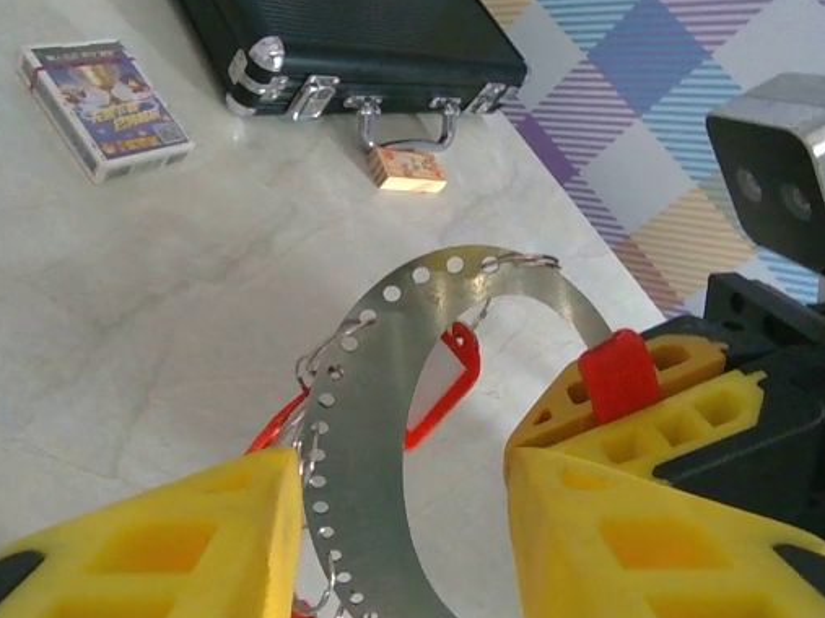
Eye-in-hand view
(1) On which side, left or right, of the fingers is the red end cap at (619, 374)?
Solution: right
(2) depth from camera for the small orange tag at (409, 168)
A rough figure will do.
Solution: around 0.49m
(3) How far in front of the end effector tip, along its axis, is the red end cap at (619, 374)? A rough figure will do.
Solution: around 0.06m
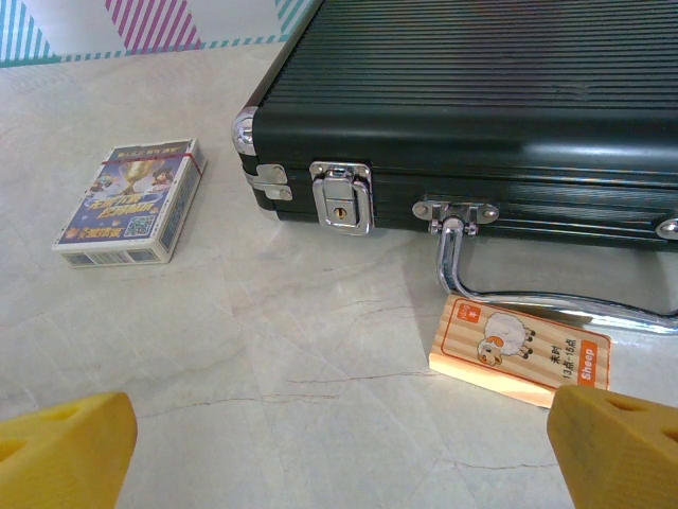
(4) On which side, left or right, of the fingers is the small card box at (134, 202)?
Solution: left
(5) depth from camera for the black ribbed case at (477, 105)
A rough figure will do.
Solution: around 0.16m
(6) How far in front of the end effector tip, along its axis, is the small card box at (134, 202)? A rough figure will do.
Solution: around 0.15m
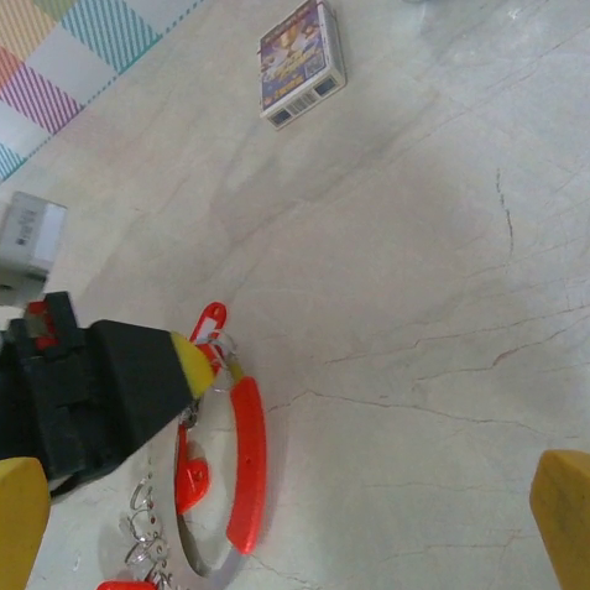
(7) On which side, left or right, of the fingers is the small picture card box at (303, 47)?
Solution: right
(8) depth from camera for the small picture card box at (303, 47)
A rough figure will do.
Solution: around 0.33m
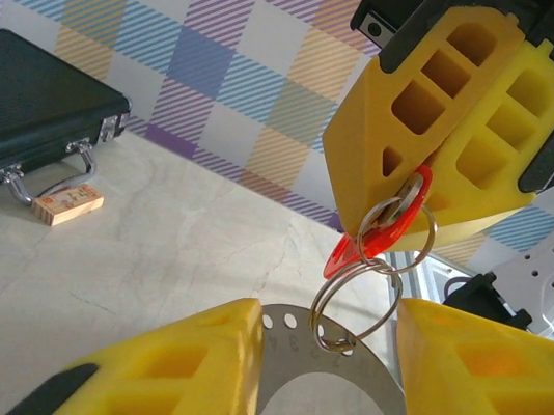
(9) On which side, left or right, of the fingers is the small wooden block at (65, 203)?
Solution: left
(10) depth from camera for the small wooden block at (65, 203)
A rough figure will do.
Solution: around 0.41m
